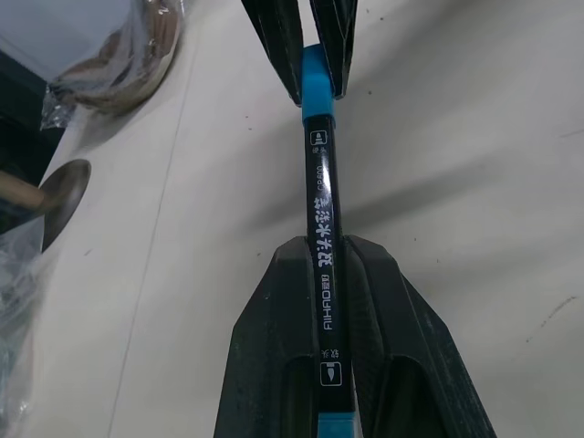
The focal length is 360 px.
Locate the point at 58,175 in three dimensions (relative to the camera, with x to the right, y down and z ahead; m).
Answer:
(-0.325, -0.063, 0.497)

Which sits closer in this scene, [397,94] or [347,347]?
[347,347]

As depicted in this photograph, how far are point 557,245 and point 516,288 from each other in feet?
0.066

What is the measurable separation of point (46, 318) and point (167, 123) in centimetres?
23.1

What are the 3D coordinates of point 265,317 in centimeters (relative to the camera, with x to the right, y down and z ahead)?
(-0.5, 1.8, 6.9)

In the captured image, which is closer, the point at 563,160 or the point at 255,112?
the point at 563,160

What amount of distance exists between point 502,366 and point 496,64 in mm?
138

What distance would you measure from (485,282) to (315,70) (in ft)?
0.312

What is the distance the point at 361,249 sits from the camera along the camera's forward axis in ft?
0.277

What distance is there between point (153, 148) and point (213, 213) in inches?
6.81

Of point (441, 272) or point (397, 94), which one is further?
point (397, 94)

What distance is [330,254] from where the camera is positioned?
0.090 metres

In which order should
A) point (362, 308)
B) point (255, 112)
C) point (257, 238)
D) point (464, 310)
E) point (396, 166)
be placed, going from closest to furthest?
point (362, 308), point (464, 310), point (396, 166), point (257, 238), point (255, 112)

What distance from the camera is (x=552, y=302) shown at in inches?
4.53

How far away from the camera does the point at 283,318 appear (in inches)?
2.60

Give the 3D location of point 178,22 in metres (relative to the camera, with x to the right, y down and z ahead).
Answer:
(-0.158, -0.275, 0.495)

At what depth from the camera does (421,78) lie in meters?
0.196

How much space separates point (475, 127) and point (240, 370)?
15.2 cm

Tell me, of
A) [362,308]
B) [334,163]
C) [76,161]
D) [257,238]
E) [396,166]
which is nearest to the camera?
[362,308]

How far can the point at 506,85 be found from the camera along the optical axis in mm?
163

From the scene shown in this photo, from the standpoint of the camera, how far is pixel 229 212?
24.7 cm

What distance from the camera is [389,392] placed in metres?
0.062

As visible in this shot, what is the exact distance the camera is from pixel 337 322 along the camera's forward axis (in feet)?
0.270
